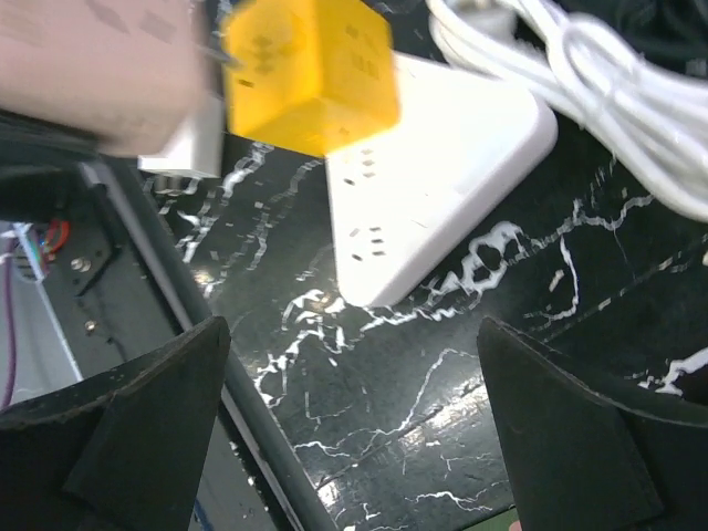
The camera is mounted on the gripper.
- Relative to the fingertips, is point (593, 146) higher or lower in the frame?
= Higher
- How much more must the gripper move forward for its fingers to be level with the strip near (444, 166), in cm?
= 8.6
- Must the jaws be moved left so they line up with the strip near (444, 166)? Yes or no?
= No
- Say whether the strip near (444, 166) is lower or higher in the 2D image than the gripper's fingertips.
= Higher
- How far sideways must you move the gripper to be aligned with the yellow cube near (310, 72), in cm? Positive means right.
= -1.7
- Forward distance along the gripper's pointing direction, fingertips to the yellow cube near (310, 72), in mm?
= 92
